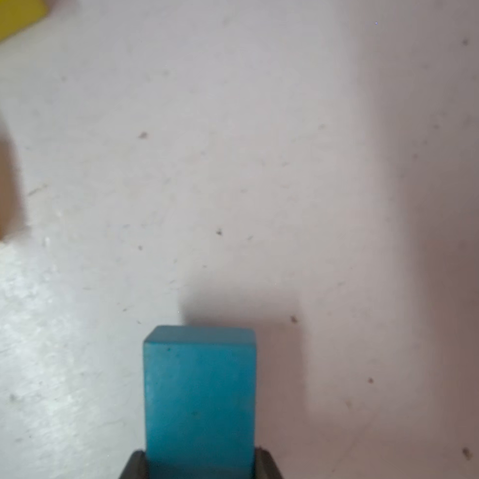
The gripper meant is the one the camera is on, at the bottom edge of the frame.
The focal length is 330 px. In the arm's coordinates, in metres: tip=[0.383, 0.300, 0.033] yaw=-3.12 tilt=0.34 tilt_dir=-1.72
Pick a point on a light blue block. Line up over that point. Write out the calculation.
Light blue block: pixel (198, 395)
Where the gripper would land: (214, 470)
Offset right in the picture ≈ -0.004 m
Offset up in the picture ≈ 0.024 m
Picture right, in the arm's axes = (cos(yaw), sin(yaw)) = (cos(-3.12), sin(-3.12)) = (-1.000, -0.022)
Picture up, in the arm's axes = (-sin(yaw), cos(yaw)) = (0.022, -1.000)
Move = offset right * picture right + offset up * picture up = -0.004 * (-1.000, -0.022) + 0.024 * (0.022, -1.000) = (0.005, -0.024) m
New position = tip + move = (0.383, 0.300) + (0.005, -0.024) = (0.388, 0.276) m
Length of the move = sqrt(0.005^2 + (-0.024)^2) = 0.025 m
Lined up to begin with (within 0.02 m)? 0.025 >= 0.02, so no
